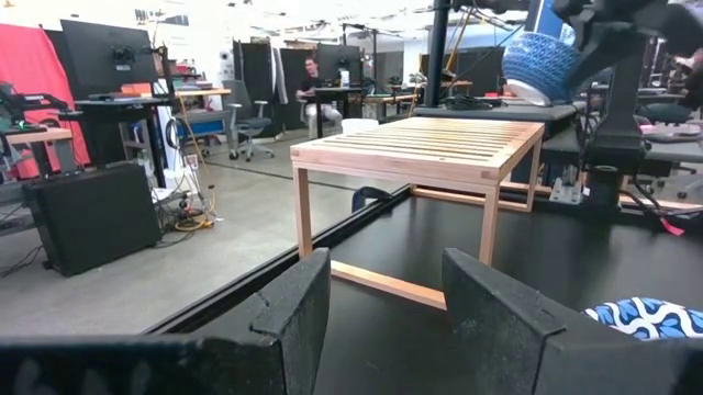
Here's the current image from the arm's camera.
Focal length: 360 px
how far away is point (17, 274) from point (271, 290)
Options: 1.9 m | 3.0 m
Answer: 3.0 m
how far away is point (390, 103) from point (573, 125)
Options: 3.6 m | 1.8 m | 0.9 m | 0.4 m
Answer: 3.6 m
how far away is point (369, 289) from point (17, 157)
Options: 0.6 m | 2.8 m | 1.0 m | 1.7 m
Answer: 2.8 m
With point (369, 289) as zero, what's the depth of point (17, 274)?
Options: 4.8 m | 1.8 m | 7.9 m | 2.9 m
Answer: 1.8 m
